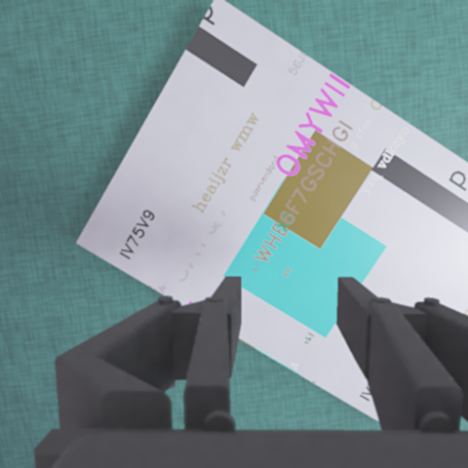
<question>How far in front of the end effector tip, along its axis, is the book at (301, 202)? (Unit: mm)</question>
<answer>70 millimetres.</answer>
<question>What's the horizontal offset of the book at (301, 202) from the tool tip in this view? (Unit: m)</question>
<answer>Right 0.012 metres.</answer>
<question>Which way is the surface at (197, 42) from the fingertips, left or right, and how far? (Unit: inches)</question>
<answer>Left 1.9 inches.</answer>
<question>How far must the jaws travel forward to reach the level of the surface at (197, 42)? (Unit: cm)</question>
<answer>7.1 centimetres.</answer>
